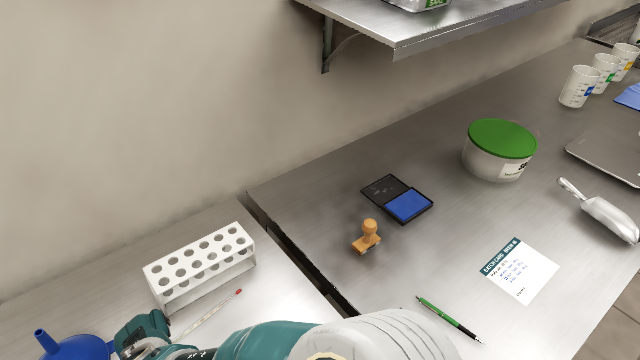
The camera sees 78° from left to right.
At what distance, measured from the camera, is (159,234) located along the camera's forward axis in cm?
84.7

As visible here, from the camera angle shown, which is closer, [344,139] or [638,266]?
[638,266]

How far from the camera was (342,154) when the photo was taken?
108.9 cm

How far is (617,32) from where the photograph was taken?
1.945 metres

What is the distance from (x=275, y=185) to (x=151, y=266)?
36.8 cm

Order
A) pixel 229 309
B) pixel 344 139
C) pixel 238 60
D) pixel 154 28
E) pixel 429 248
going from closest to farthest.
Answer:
pixel 154 28, pixel 229 309, pixel 238 60, pixel 429 248, pixel 344 139

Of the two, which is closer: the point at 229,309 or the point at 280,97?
the point at 229,309

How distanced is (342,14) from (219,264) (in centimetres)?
50.8

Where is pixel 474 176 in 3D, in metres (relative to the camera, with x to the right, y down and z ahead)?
(0.411, -0.009, 1.046)

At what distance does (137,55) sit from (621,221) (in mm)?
1103

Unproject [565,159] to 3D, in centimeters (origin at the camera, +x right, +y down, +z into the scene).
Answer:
(70.2, -5.9, 112.3)

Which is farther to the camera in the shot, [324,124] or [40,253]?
[324,124]

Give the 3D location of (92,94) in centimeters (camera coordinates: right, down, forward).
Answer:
(-38.0, -14.3, 65.6)

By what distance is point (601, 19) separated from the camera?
73.95 inches

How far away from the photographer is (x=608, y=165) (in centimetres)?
108.2

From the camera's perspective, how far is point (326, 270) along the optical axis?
0.799 m

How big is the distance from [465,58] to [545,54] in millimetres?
554

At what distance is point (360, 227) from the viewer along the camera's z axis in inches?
35.08

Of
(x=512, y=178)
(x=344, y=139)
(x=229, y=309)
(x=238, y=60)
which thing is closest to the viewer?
(x=229, y=309)

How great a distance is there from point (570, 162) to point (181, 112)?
104.4 cm

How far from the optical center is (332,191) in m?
0.975

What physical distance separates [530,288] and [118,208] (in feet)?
2.804

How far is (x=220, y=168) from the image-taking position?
93.0 cm
